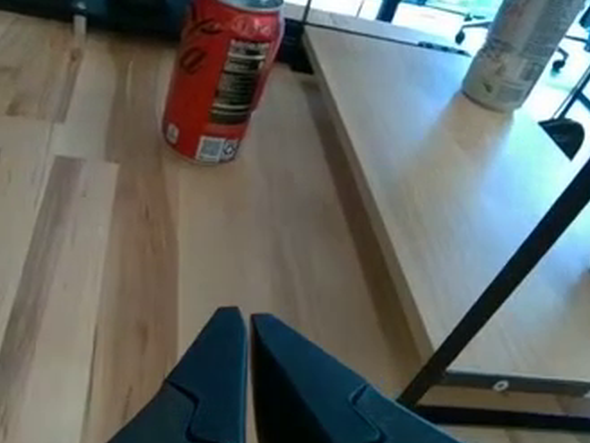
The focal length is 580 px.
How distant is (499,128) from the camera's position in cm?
52.1

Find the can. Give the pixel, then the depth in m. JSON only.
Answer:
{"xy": [221, 69], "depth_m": 0.376}

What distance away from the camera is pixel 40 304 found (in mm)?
290

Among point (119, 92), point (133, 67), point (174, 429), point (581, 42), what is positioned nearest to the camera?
point (174, 429)

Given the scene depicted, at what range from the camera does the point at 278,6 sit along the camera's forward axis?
1.217 ft

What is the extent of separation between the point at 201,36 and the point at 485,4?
11.577 ft

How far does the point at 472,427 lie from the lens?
1.056 ft

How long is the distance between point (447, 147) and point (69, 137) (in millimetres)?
285

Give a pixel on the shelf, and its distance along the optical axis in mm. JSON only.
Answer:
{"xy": [463, 216], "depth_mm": 398}

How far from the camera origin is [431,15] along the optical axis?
3499 mm

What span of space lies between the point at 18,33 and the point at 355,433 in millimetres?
545

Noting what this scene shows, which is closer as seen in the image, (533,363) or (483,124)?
(533,363)

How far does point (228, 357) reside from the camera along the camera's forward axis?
0.080m

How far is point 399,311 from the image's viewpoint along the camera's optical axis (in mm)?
375

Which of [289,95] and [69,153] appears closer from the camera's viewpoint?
[69,153]

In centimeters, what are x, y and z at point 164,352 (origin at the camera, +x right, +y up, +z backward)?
(-6.8, -6.8, -29.4)

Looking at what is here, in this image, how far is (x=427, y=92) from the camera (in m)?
0.538

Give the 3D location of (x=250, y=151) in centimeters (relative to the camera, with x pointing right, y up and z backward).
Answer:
(-3.7, 5.5, -46.4)

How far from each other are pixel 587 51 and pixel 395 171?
357.8 centimetres
